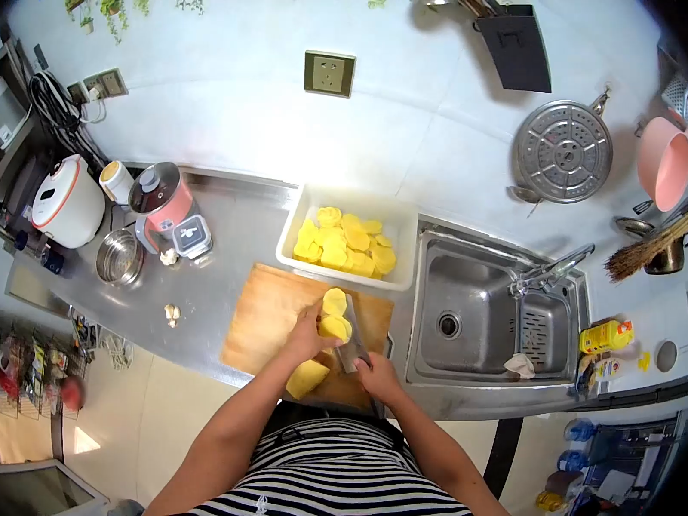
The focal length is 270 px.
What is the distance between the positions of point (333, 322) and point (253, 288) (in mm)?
199

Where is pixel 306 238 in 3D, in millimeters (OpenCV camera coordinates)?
(-94, -48, 659)

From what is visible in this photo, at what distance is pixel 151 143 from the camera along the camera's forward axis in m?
0.63

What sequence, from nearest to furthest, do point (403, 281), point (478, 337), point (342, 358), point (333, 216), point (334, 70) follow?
point (334, 70) < point (342, 358) < point (403, 281) < point (333, 216) < point (478, 337)

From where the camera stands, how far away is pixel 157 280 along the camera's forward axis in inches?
23.14

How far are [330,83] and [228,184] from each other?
46.0cm

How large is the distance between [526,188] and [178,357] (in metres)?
0.89

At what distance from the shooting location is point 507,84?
0.27 m

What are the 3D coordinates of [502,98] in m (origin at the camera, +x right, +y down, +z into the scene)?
(0.286, -0.280, 0.342)

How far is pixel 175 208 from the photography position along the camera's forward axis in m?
0.60

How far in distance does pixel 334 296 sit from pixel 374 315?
114 mm

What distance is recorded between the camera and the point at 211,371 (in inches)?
20.66

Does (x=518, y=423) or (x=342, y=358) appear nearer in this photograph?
(x=342, y=358)

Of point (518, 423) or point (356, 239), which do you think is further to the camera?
point (518, 423)

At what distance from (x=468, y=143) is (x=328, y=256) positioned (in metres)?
0.41

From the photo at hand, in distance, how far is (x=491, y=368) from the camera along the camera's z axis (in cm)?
77.6

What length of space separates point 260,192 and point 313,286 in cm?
31.3

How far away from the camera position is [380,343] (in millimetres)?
590

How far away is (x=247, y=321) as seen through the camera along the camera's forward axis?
0.56 m

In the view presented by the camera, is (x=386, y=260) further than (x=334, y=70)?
Yes

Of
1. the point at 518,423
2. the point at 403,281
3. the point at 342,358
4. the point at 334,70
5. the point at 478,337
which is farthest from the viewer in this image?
the point at 518,423

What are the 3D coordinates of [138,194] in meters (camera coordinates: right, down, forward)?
(-0.555, -0.176, 0.546)

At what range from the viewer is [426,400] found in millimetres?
565
